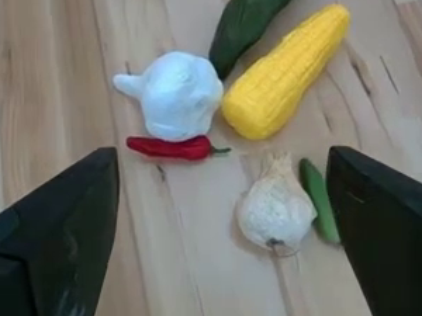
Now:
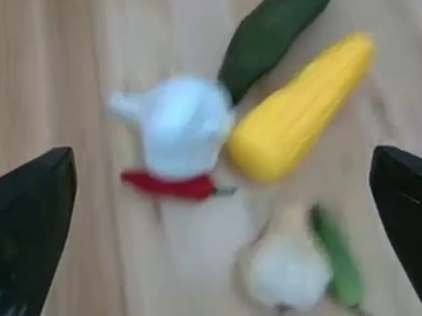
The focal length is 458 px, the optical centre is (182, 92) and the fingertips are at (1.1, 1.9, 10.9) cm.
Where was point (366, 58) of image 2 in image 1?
[340, 26]
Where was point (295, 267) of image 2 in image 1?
[283, 207]
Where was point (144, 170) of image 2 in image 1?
[147, 137]
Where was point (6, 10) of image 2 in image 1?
[19, 10]
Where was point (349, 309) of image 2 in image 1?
[333, 244]
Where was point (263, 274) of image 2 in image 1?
[255, 216]
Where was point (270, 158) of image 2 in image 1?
[256, 116]
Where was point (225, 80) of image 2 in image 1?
[216, 54]
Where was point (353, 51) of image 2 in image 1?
[327, 21]
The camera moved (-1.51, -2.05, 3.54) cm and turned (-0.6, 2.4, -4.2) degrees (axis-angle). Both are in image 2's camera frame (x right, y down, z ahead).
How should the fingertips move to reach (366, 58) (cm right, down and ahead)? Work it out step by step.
Same point in image 1: (340, 26)
Lens distortion: small
With the camera's turn undone = (340, 26) rotated by (0.6, -2.4, 4.2) degrees = (324, 33)
Disparity in x = 324 − 366 = -42 px
Pixels from centre = 324 − 182 = 142 px
Depth = (focal length × move right − pixels from centre × move ahead) / disparity = (458 × (-1.51) − 142 × 3.54) / (-42) = (-691.58 − 502.68) / (-42) = -1194.26 / (-42) = 28.4 cm
Right of the camera = (x − centre x) × depth / focal length = (366 − 182) × 28.4 / 458 = 11.4 cm
Down from the camera = (y − centre y) × depth / focal length = (58 − 92) × 28.4 / 458 = -2.1 cm
Offset = (right, down, depth) − fingertips = (11.4, -2.1, 28.4) − (1.1, 1.9, 10.9) = (10.3, -4.0, 17.5) cm
If I closed now, would that point be between the fingertips? no
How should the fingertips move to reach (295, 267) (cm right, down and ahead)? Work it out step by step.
Same point in image 1: (283, 207)
Lens distortion: small
With the camera's turn undone = (283, 207) rotated by (0.6, -2.4, 4.2) degrees = (254, 207)
Disparity in y = 207 − 267 = -60 px
Pixels from centre = 207 − 92 = 115 px
Depth = (focal length × move down − pixels from centre × move ahead) / disparity = (458 × (-2.05) − 115 × 3.54) / (-60) = (-938.9 − 407.1) / (-60) = -1346 / (-60) = 22.4 cm
Right of the camera = (x − centre x) × depth / focal length = (295 − 182) × 22.4 / 458 = 5.5 cm
Down from the camera = (y − centre y) × depth / focal length = (267 − 92) × 22.4 / 458 = 8.6 cm
Offset = (right, down, depth) − fingertips = (5.5, 8.6, 22.4) − (1.1, 1.9, 10.9) = (4.4, 6.7, 11.5) cm
If I closed now, would that point be between the fingertips? no
